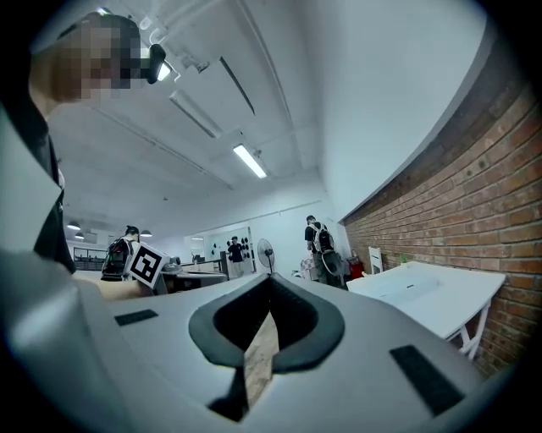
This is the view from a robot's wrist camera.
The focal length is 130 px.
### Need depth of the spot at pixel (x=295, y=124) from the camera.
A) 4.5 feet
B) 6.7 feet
B

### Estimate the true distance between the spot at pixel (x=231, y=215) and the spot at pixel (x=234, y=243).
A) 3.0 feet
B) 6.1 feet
A

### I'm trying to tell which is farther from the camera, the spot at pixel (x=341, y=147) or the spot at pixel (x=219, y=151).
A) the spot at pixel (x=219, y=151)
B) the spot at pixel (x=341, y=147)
A

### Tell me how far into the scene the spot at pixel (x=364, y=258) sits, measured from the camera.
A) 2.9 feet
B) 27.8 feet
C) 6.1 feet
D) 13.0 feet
C

